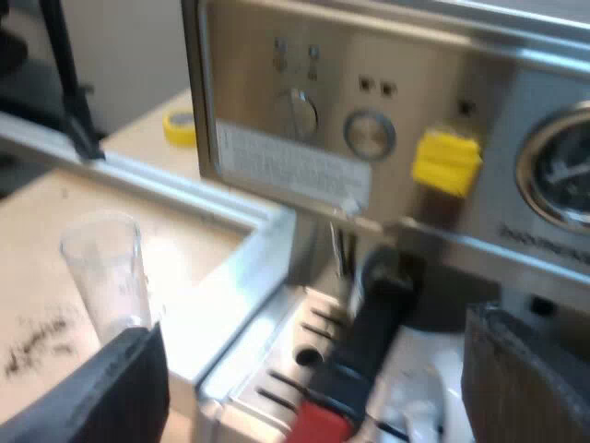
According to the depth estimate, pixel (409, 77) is 18.1 centimeters from the camera.
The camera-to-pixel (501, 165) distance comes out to 18.7 centimeters.
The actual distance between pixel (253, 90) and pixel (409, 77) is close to 6.1 centimeters.
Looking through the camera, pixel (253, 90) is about 21.1 centimeters away.
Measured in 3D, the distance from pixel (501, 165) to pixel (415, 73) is 4.2 centimeters.
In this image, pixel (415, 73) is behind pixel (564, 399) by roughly 10.0 centimeters.
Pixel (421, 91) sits 18.2 centimeters from the camera.
